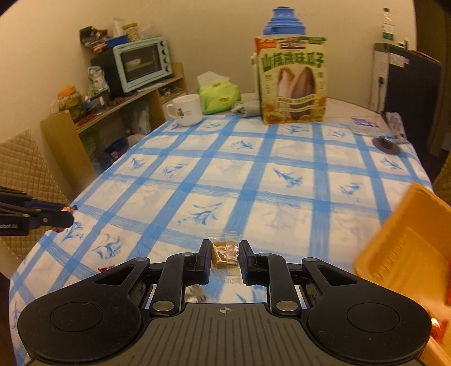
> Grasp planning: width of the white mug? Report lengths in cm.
Approx. 7.9 cm
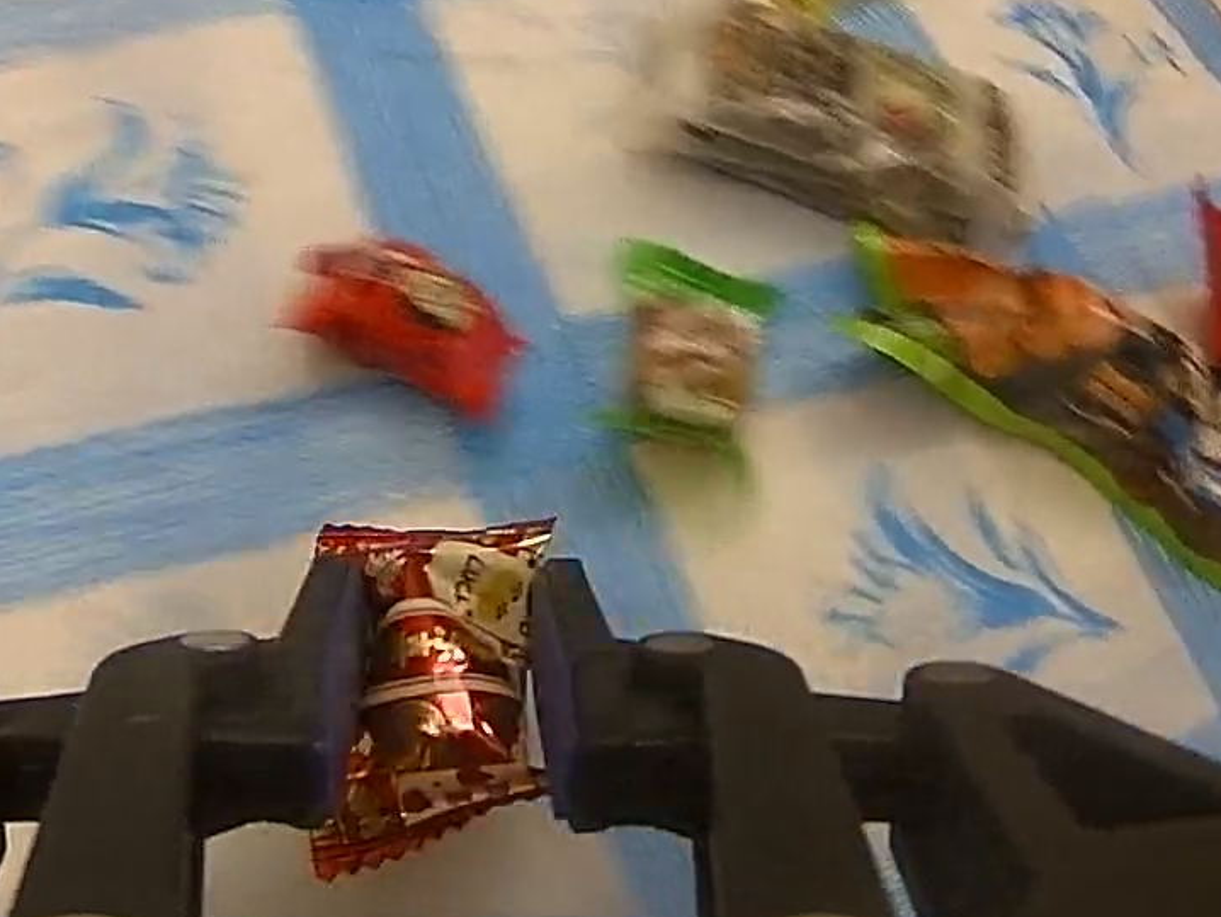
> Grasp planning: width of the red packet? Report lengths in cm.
Approx. 2.1 cm
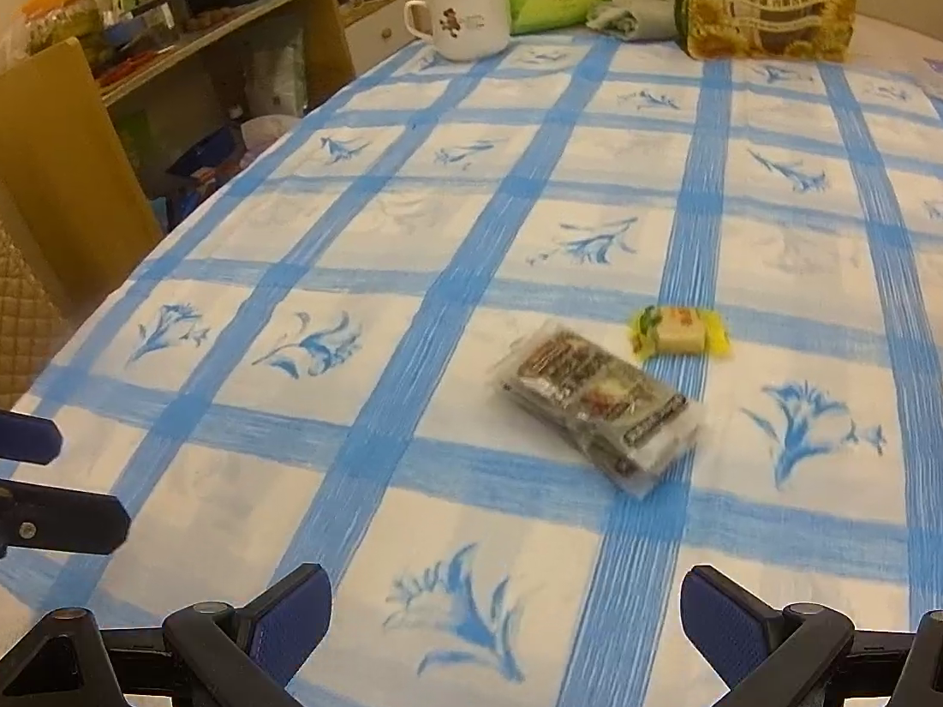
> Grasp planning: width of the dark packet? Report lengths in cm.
Approx. 4.1 cm
